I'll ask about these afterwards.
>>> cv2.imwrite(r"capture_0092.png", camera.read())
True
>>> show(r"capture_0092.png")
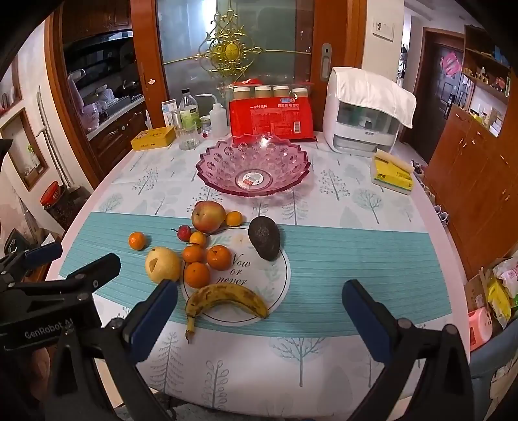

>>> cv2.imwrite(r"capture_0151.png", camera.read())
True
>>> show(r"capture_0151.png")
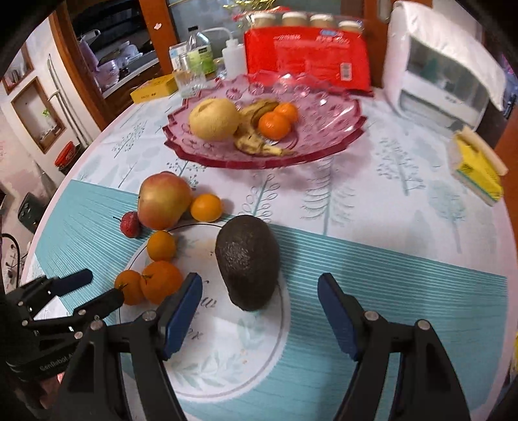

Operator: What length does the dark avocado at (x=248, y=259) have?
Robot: Roughly 82 mm
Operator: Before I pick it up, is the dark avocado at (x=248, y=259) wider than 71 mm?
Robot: No
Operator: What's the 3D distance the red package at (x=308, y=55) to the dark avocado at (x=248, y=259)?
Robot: Roughly 422 mm
